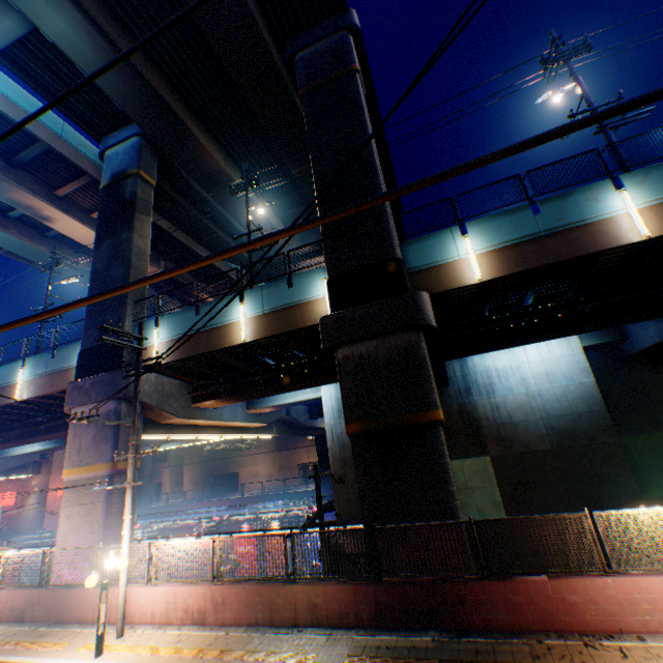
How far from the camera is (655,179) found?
1101cm

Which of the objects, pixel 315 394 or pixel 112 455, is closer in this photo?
pixel 112 455

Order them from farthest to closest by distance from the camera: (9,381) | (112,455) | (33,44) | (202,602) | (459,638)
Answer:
(9,381)
(33,44)
(112,455)
(202,602)
(459,638)

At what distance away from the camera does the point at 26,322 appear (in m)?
1.72

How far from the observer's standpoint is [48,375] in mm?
18734

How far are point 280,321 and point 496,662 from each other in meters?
11.9

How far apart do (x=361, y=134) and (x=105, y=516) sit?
20.0m

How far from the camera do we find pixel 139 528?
24.6 meters

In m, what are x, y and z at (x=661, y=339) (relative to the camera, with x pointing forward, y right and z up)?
(14.85, 14.78, -0.35)

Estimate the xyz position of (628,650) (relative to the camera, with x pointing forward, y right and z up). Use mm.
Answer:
(6320, 5659, -6073)

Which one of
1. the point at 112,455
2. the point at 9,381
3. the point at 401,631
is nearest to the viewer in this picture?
the point at 401,631

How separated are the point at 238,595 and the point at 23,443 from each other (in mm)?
25787

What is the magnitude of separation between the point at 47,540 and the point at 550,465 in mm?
50247

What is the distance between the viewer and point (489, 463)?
17922 mm

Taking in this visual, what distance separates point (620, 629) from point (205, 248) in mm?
33500

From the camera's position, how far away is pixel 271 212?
3052 centimetres

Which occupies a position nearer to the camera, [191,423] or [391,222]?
[391,222]

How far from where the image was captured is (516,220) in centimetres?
1220

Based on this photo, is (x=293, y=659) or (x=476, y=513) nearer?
(x=293, y=659)

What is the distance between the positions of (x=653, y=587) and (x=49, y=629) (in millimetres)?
17084

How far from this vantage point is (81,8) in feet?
48.8

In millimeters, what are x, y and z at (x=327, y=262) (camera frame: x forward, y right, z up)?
(13734, -150, 2854)

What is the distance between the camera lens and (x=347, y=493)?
65.4 feet
